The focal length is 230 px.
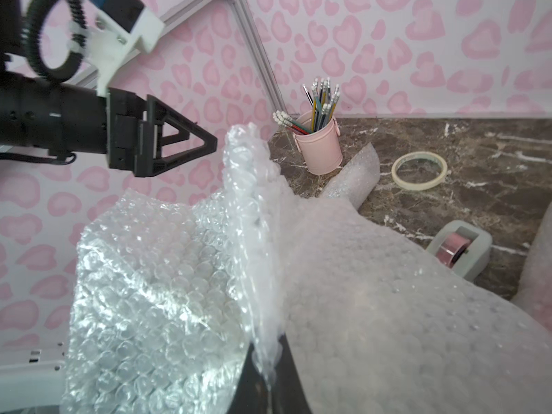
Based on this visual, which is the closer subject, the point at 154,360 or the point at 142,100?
the point at 154,360

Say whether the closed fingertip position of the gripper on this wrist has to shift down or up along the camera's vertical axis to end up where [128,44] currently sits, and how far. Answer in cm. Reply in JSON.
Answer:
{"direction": "up", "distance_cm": 18.7}

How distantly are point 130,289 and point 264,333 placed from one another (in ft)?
0.334

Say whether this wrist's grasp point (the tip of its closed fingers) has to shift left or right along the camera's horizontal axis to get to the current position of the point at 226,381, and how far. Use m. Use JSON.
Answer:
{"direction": "left", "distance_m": 0.021}

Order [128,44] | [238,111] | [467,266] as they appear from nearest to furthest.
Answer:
[128,44] → [467,266] → [238,111]

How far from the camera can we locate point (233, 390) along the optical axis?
0.350 feet

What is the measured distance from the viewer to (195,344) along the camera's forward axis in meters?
0.120

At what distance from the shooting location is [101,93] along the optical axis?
204 mm

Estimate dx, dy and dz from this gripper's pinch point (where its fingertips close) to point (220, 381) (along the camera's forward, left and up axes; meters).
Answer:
(0.016, 0.024, -0.028)

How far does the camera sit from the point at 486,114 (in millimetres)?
509

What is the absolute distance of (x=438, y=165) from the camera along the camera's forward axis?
0.467 m

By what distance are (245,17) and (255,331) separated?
0.809m

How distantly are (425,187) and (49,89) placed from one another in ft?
1.758

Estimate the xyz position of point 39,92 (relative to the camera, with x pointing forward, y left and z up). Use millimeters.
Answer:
(177, 190, 85)

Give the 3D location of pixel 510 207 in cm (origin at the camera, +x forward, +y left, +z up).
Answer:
(37.2, -36.0, 0.0)

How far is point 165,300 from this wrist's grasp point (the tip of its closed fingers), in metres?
0.071

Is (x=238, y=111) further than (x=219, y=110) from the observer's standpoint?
Yes

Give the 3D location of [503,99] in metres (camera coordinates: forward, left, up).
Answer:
(0.489, -0.460, 0.202)

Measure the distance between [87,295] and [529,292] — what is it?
428mm

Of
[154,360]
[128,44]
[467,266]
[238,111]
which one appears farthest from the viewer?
[238,111]

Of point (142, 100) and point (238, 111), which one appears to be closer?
point (142, 100)

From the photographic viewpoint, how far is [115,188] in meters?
0.559

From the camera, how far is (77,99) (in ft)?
0.627

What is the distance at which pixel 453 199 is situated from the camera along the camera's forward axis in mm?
415

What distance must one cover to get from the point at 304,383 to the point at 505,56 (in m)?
0.628

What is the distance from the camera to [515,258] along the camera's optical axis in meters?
0.330

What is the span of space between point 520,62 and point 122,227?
67.0 centimetres
